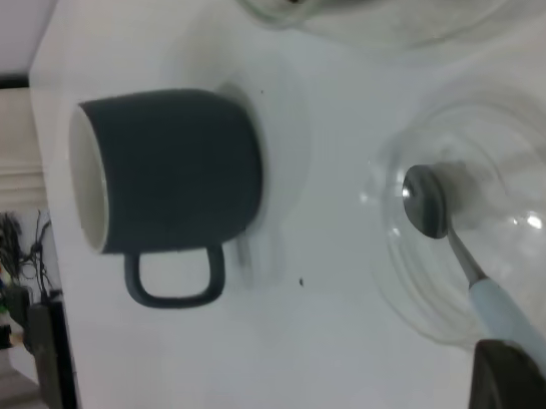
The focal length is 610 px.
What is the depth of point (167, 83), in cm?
43.2
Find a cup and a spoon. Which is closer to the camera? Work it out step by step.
Cup: at (166, 161), depth ≈ 30.3 cm
Spoon: at (424, 199), depth ≈ 22.1 cm
Compare the depths: 22.1 < 30.3
Closer to the camera: spoon
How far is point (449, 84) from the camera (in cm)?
21.7
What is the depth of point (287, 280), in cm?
33.3
